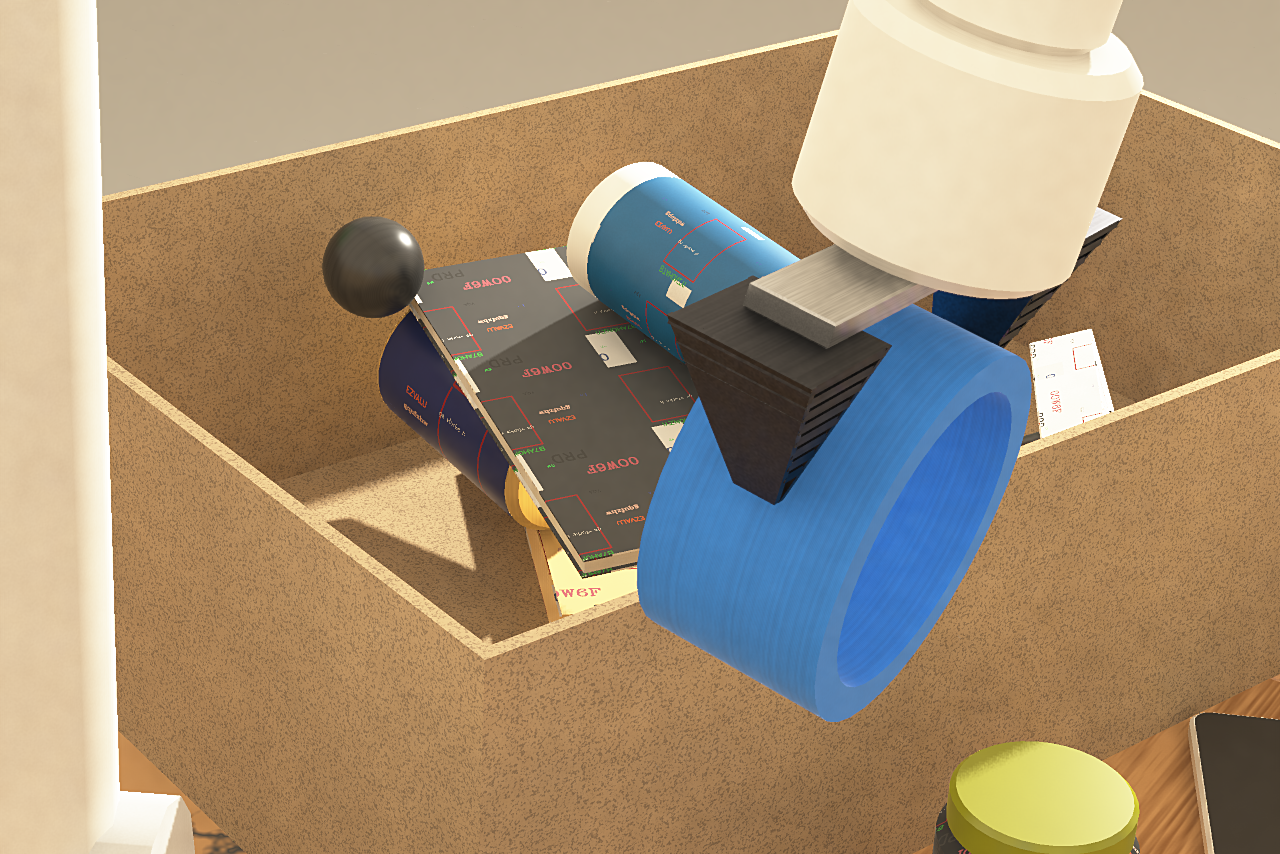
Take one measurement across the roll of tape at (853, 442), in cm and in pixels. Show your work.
True size ≈ 9.2 cm
Edges: (735, 668), (924, 309)
Size in pixels = √((924 − 735)² + (668 − 309)²) = 406 px
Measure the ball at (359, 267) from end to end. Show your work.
True size ≈ 4.6 cm
Edges: (322, 267), (424, 267)
Size in pixels = 424 − 322 = 102 px
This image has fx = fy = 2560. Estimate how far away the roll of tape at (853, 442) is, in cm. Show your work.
Depth = focal length × true size ÷ size in pixels = 2560 × 9.2 ÷ 406 = 58.0 cm
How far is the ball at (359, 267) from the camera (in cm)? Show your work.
Depth = focal length × true size ÷ size in pixels = 2560 × 4.6 ÷ 102 = 115.5 cm
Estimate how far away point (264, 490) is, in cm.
90.6
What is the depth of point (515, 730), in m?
0.84
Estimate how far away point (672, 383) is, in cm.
113.4
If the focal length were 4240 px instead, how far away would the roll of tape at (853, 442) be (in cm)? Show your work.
Depth = focal length × true size ÷ size in pixels = 4240 × 9.2 ÷ 406 = 96.1 cm
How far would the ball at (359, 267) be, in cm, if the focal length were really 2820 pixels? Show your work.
Depth = focal length × true size ÷ size in pixels = 2820 × 4.6 ÷ 102 = 127.2 cm
